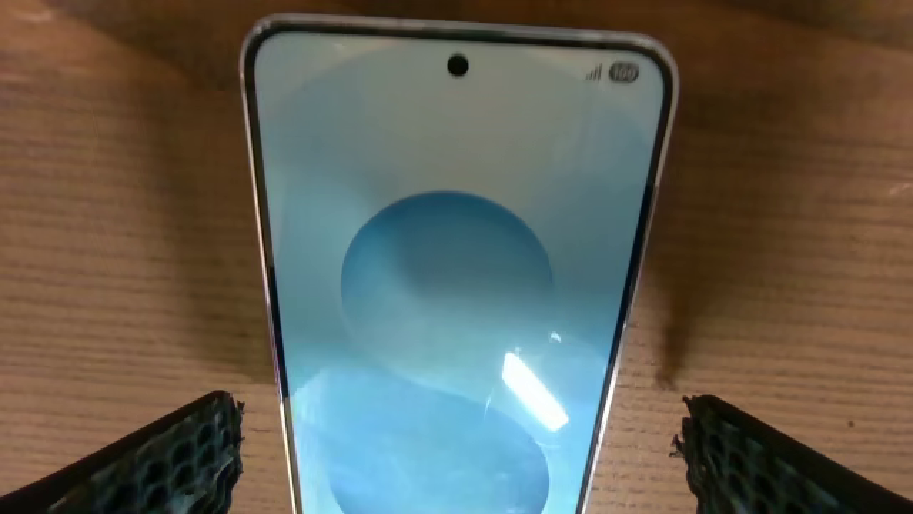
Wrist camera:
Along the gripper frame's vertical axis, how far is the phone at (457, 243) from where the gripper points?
Up: 3.7 centimeters
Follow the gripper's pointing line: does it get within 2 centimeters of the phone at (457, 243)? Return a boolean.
False
